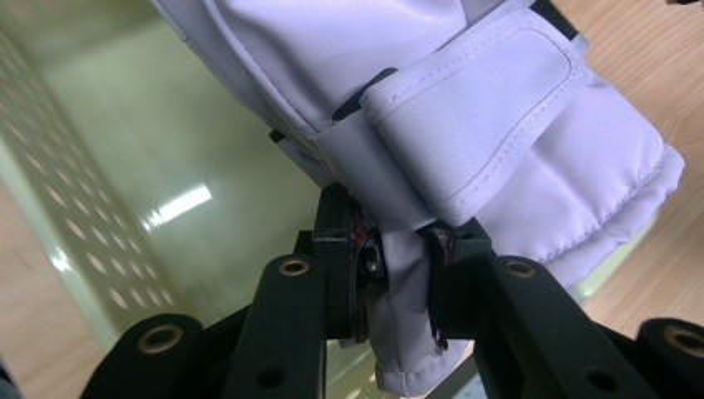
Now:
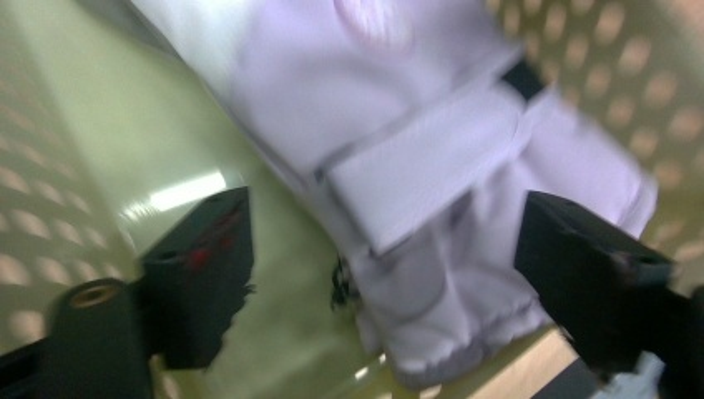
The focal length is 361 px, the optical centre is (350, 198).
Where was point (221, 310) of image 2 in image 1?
on the gripper
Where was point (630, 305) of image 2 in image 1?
on the gripper
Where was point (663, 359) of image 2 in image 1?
on the gripper
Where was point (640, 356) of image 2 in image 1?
on the gripper
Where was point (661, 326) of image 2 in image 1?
on the gripper
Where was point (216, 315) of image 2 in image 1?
on the gripper
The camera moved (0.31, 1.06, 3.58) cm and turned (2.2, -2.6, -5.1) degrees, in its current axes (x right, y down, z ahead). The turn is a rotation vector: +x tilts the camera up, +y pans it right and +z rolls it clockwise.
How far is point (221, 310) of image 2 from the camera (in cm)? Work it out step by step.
In image 1: it moves with the camera, so can't triangulate
Depth ≈ 7.2 cm
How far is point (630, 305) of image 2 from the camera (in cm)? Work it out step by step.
In image 1: it moves with the camera, so can't triangulate
Depth ≈ 6.6 cm
